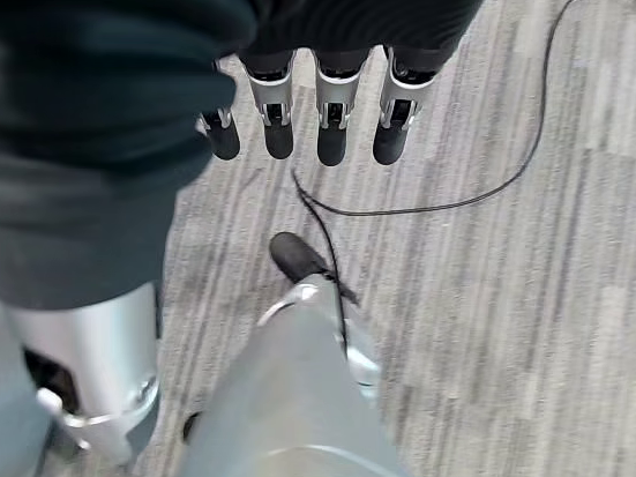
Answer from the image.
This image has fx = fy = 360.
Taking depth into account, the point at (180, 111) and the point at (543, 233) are 65.1 cm apart.
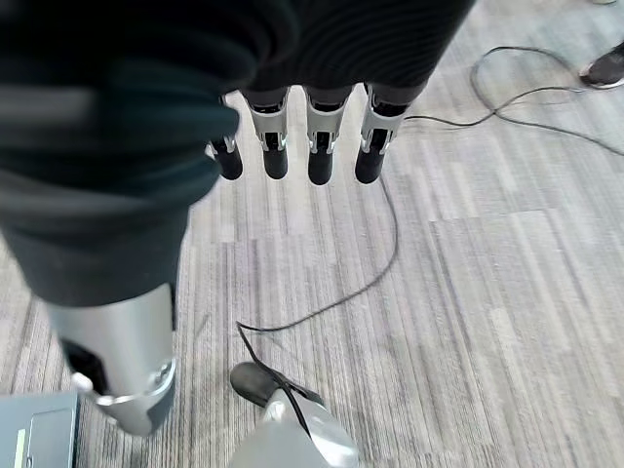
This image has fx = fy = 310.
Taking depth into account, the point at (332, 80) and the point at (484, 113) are 90.1 cm apart.
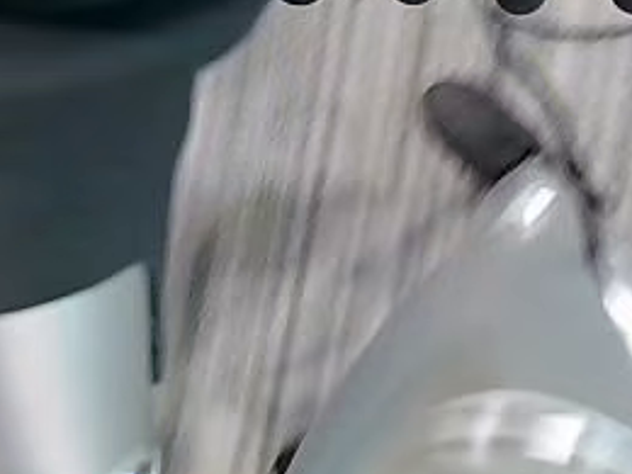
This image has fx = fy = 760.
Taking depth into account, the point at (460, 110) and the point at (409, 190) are 7.8 cm apart.
